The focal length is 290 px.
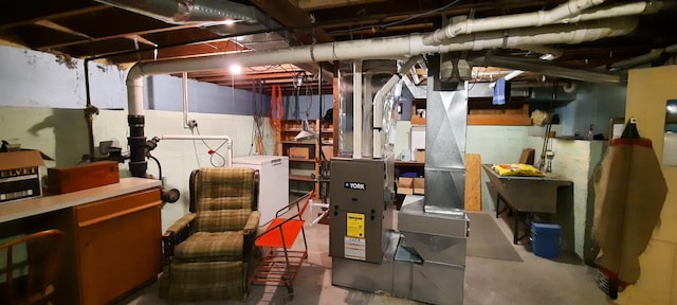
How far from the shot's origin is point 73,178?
2.16 meters

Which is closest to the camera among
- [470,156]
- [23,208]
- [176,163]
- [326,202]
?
[23,208]

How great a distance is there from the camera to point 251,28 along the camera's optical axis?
1.89 meters

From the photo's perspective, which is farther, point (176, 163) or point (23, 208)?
point (176, 163)

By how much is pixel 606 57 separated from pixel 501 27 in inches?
91.8

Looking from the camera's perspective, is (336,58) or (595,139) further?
(595,139)

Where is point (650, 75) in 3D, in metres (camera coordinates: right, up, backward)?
(2.16, 0.53, -1.98)

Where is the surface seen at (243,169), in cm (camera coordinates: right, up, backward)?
(-97, -18, -294)

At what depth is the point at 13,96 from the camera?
234 centimetres

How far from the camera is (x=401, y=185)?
479cm

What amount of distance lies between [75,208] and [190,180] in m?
0.95

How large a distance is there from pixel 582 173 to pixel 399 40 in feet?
8.45

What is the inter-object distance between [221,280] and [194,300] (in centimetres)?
25

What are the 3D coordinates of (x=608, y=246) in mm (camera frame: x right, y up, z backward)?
(2046, -709, -2164)

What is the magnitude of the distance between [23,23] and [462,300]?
3714 mm

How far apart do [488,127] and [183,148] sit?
4.67 m

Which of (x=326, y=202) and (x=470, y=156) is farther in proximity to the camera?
(x=470, y=156)

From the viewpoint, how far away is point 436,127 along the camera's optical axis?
7.50ft

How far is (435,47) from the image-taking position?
1871 millimetres

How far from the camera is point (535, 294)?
7.95 feet

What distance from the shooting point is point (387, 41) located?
6.44 ft

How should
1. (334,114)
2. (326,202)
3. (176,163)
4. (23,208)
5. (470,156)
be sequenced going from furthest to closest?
(470,156) > (326,202) > (176,163) > (334,114) > (23,208)

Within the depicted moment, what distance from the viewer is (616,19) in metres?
1.62
